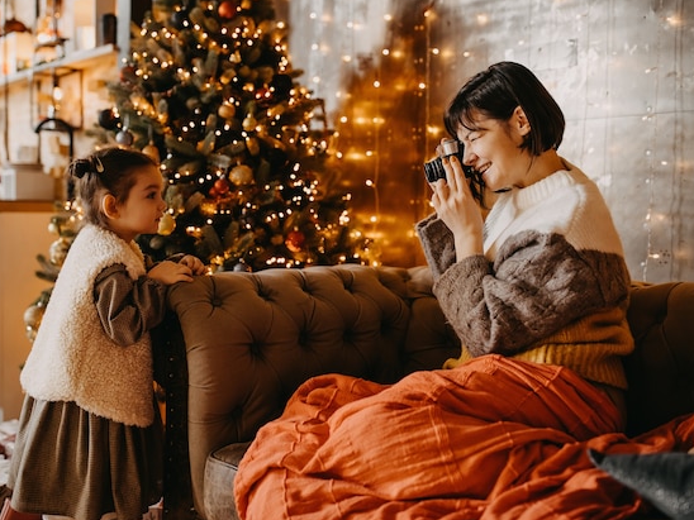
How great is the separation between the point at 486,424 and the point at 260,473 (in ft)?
1.36

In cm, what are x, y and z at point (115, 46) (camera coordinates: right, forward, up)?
(-120, 371, 111)

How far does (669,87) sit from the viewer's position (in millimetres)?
2195

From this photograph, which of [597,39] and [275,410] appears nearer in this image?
[275,410]

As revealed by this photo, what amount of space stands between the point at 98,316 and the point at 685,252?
171 centimetres

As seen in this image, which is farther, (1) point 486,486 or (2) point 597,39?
(2) point 597,39

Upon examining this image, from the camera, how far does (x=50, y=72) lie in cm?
448

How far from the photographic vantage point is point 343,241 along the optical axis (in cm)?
287

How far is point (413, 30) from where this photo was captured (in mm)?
3015

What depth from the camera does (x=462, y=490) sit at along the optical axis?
44.8 inches

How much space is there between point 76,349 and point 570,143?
1.71 metres

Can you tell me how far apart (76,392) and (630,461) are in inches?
44.9

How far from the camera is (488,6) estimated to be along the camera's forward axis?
2684mm

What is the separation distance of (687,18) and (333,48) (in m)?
1.64

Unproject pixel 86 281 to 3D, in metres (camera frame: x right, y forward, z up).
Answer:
(-0.57, 1.58, -0.05)

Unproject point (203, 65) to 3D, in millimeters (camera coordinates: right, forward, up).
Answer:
(-530, 2641, 719)

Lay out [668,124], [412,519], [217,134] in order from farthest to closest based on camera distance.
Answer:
[217,134]
[668,124]
[412,519]

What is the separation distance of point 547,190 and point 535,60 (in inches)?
45.3

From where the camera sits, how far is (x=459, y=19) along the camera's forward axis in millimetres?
2815

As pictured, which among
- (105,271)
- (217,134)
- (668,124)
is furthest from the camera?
(217,134)

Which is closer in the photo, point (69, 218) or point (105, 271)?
point (105, 271)

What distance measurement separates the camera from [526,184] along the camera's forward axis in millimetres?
1595

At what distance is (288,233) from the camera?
106 inches
